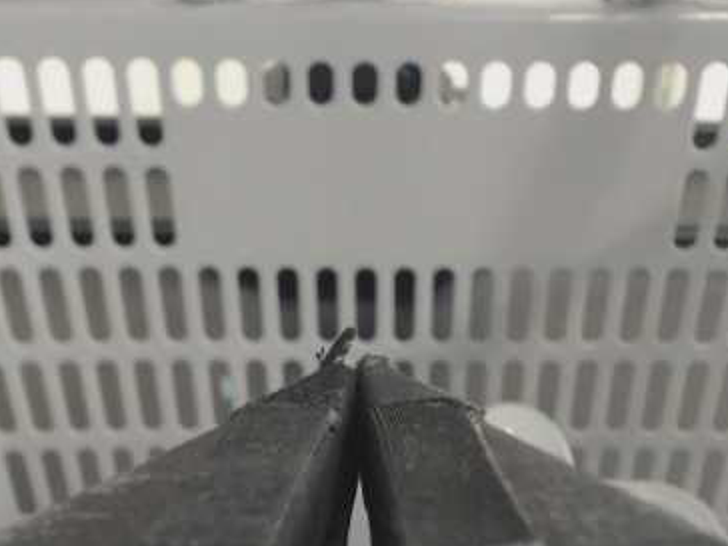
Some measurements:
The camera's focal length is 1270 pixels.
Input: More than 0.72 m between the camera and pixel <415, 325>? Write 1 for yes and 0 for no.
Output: 0
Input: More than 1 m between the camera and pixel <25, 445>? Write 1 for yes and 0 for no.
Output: 0
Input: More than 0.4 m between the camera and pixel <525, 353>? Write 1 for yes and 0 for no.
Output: 1
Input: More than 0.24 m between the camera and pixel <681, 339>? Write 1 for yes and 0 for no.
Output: 1
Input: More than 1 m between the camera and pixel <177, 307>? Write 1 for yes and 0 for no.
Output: 0
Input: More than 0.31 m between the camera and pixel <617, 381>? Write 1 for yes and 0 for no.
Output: 1
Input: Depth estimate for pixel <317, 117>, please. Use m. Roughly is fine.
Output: 0.50
